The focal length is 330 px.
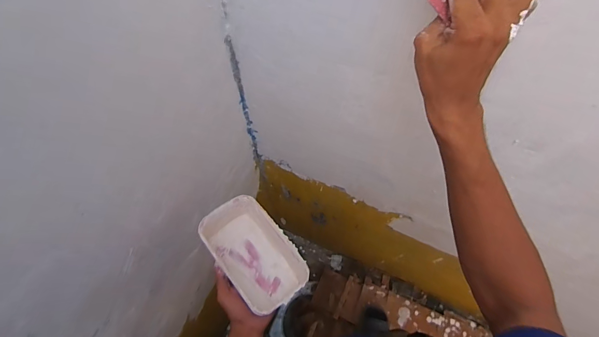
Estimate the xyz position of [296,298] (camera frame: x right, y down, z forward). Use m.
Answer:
(-0.012, 0.565, 1.455)

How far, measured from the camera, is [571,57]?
368 millimetres

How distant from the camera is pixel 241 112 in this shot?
75.0cm

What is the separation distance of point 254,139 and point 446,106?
24.77 inches

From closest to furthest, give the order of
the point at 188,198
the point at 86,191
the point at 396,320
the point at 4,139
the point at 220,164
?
1. the point at 4,139
2. the point at 86,191
3. the point at 188,198
4. the point at 220,164
5. the point at 396,320

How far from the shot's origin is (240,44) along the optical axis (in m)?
0.594

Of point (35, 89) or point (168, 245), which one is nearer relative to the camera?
point (35, 89)

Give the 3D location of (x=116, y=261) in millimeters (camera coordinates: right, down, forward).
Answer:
(-277, 141, 506)

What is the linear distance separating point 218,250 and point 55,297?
0.801 feet

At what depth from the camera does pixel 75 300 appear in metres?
0.449

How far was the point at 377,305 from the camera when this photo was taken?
145.2 cm

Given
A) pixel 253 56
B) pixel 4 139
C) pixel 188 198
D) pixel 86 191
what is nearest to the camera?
pixel 4 139

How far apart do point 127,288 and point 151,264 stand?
60 mm

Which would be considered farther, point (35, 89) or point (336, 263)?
point (336, 263)

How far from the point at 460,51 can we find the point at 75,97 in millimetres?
372

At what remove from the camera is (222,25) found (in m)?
0.554

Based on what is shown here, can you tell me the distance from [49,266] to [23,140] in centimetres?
15.6

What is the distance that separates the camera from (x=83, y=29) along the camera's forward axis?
32.7 cm

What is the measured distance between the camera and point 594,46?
35.0cm

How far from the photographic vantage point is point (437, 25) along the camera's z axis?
0.299 metres

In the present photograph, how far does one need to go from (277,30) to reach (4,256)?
44.6 cm

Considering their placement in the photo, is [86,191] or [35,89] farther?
[86,191]

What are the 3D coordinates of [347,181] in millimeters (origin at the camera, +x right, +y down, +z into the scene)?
(125, 33, 874)
